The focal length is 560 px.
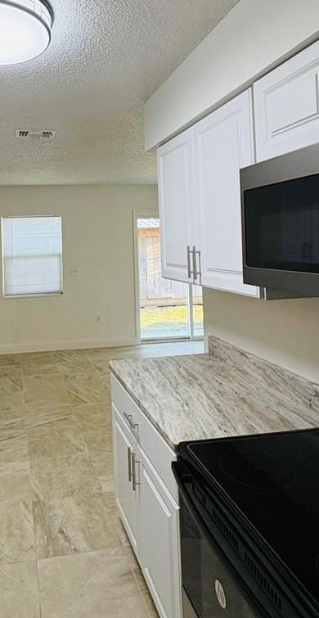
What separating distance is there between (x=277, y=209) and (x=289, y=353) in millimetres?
917

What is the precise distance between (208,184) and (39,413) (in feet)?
11.9

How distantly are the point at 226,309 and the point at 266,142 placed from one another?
4.48 feet

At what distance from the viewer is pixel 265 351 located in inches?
102

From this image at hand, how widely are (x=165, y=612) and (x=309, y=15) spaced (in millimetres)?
2076

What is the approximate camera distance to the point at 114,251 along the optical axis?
8488 millimetres

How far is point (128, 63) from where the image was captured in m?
2.58

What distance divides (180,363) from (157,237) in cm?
583

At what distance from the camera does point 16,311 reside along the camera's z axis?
828 cm

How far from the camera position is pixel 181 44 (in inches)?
92.0

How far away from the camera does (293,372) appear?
233 centimetres

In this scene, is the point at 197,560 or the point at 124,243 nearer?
the point at 197,560

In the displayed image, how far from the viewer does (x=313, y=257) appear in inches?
55.4

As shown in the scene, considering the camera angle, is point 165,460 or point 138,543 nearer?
point 165,460

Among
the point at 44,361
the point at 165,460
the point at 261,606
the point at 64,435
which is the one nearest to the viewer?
the point at 261,606

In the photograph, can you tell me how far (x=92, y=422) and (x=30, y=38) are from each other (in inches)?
146

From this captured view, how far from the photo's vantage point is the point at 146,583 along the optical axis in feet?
8.85

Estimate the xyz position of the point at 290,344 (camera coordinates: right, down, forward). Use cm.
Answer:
(54, 14, 233)

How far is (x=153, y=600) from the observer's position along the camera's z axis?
251cm

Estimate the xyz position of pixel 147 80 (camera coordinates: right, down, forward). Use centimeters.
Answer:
(-7, -121, 286)

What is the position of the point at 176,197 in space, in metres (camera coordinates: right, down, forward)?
(0.09, -0.58, 2.89)

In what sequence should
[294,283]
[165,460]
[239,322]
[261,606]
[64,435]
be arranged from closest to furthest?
[261,606] < [294,283] < [165,460] < [239,322] < [64,435]

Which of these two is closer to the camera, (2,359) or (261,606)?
(261,606)
